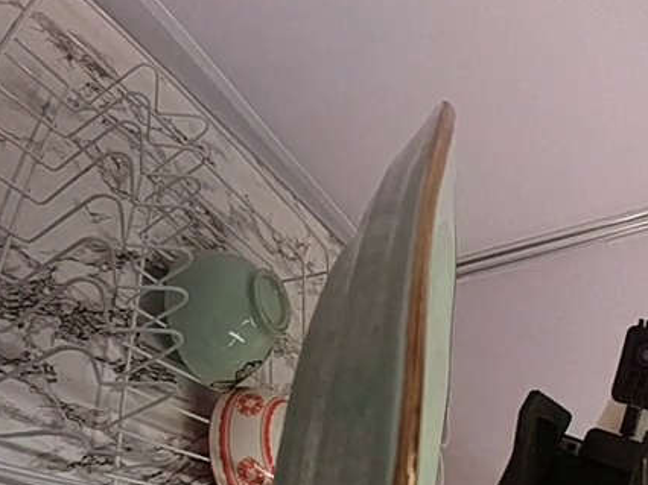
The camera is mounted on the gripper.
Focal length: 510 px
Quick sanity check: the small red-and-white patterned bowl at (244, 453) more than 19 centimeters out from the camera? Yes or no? yes
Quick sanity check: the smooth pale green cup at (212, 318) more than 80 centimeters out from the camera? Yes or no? no
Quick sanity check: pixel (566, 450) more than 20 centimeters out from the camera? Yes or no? yes
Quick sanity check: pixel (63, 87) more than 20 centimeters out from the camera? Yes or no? yes
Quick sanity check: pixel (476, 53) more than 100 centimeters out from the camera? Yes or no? no
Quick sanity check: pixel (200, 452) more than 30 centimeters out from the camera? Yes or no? yes
